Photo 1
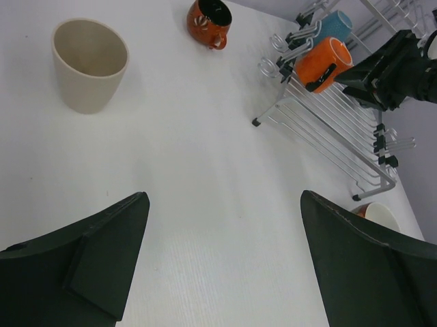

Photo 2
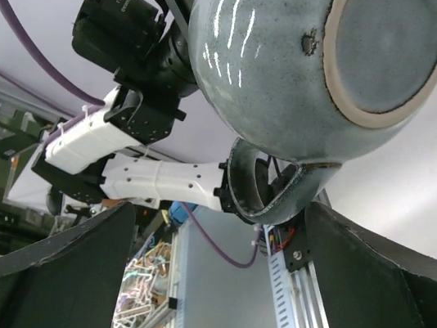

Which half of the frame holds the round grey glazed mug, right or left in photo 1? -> Left.
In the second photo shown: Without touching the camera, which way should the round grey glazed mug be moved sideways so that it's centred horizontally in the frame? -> Left.
